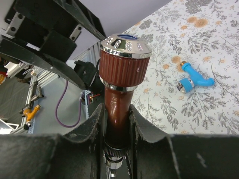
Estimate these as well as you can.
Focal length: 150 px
the reddish-brown faucet @ x=120, y=101 distance from lens (centimetres): 11
distance from camera to the spot at pixel x=202, y=122 (centimetres): 36
the spot at pixel x=221, y=40 depth (from camera) (centimetres): 43
distance from camera to the spot at pixel x=108, y=69 (centimetres): 10
spatial distance the spot at pixel x=202, y=122 to the spot at pixel x=125, y=106 (centimetres): 32
